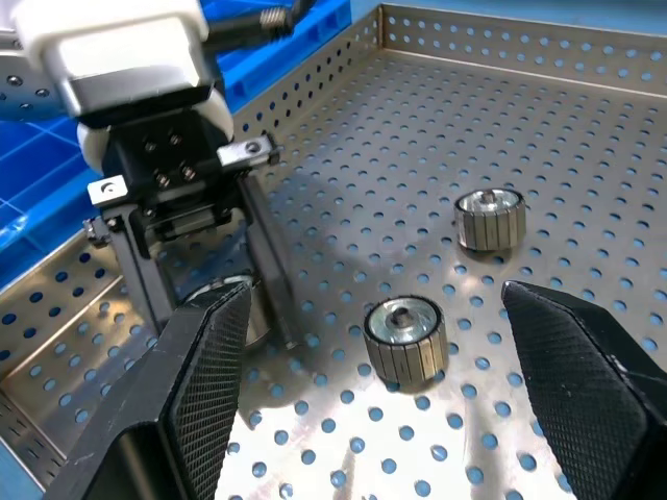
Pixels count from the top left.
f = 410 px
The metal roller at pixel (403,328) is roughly 1.4 inches across.
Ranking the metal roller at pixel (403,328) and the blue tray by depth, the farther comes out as the blue tray.
